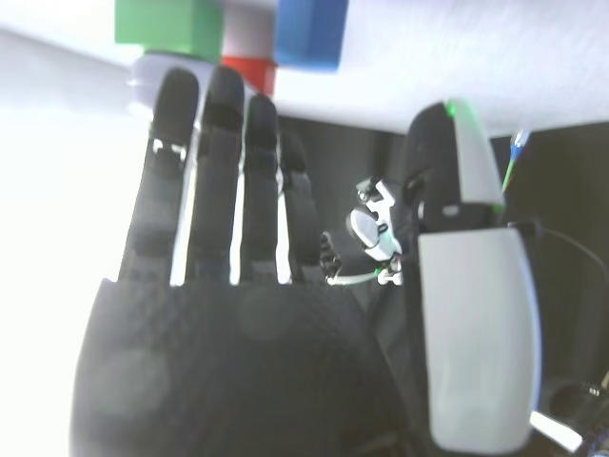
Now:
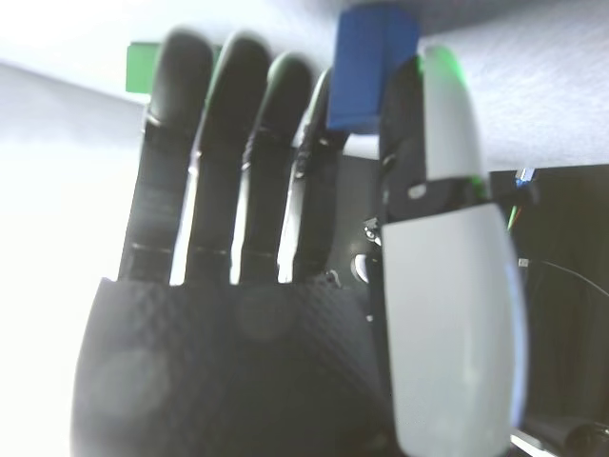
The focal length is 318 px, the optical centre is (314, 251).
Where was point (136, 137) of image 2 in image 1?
[131, 105]
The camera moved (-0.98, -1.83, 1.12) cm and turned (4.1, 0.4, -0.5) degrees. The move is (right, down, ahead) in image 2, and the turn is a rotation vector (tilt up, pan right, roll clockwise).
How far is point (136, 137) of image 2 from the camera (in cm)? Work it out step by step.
Same point in image 1: (131, 105)
Lens distortion: small
Without the rotation = (131, 105) rotated by (-4.1, -0.4, 0.5) degrees = (135, 130)
Parallax in y = 130 - 137 = -7 px, too small to triangulate
Depth: about 52.8 cm
